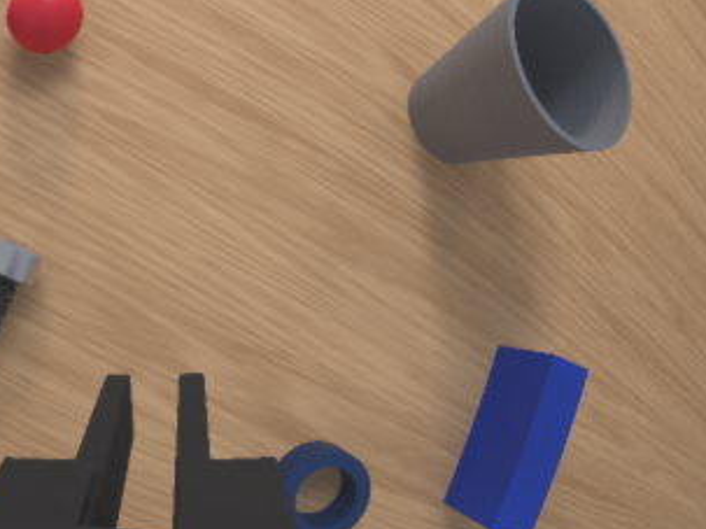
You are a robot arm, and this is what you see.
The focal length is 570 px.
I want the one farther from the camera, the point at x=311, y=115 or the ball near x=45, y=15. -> Looks like the point at x=311, y=115.
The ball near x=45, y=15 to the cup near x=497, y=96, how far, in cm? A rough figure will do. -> Around 19 cm.
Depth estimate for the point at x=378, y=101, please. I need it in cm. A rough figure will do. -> Depth: 30 cm.
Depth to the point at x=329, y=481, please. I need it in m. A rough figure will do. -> 0.28 m, roughly.
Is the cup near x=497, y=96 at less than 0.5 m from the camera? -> yes
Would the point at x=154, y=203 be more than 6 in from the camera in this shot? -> yes
